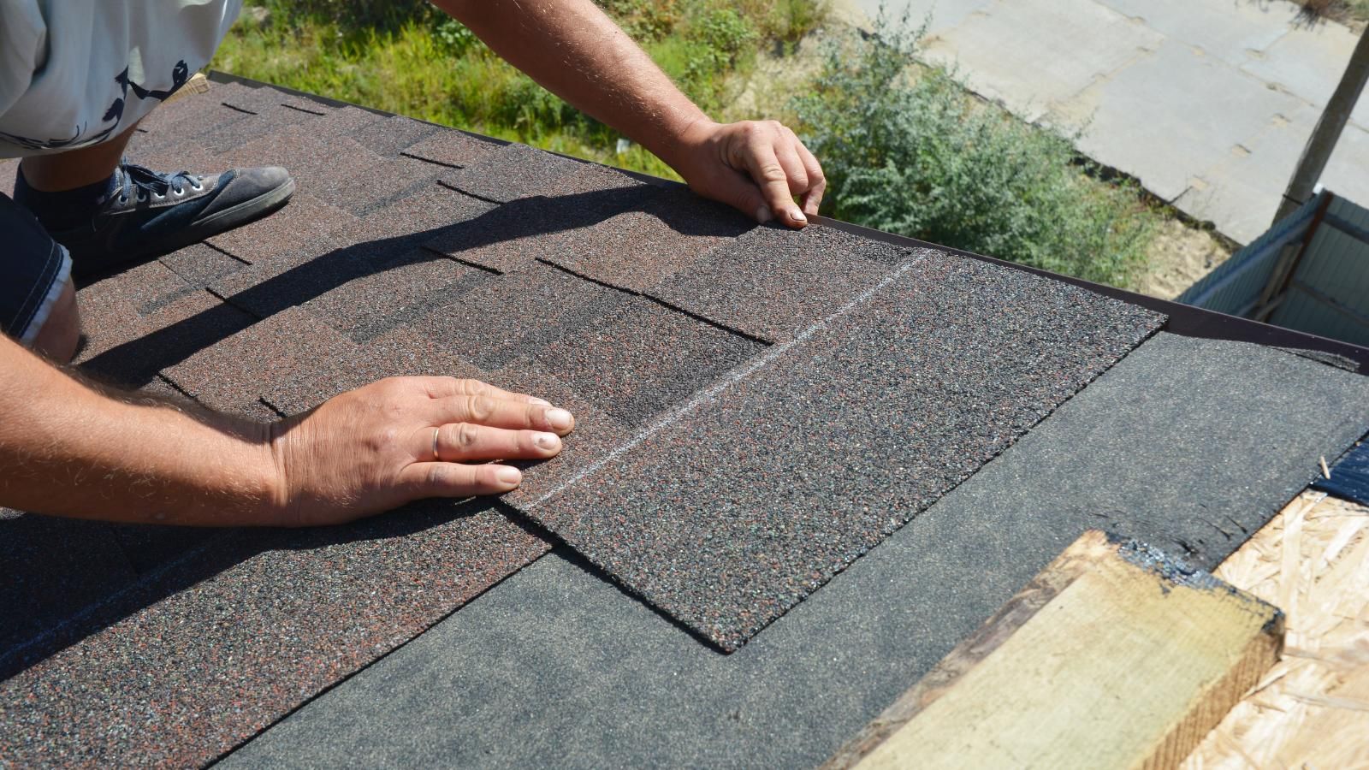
I want to know how far the dark blue sneaker near column 168, row 213 is from the camera.
=> 123 cm
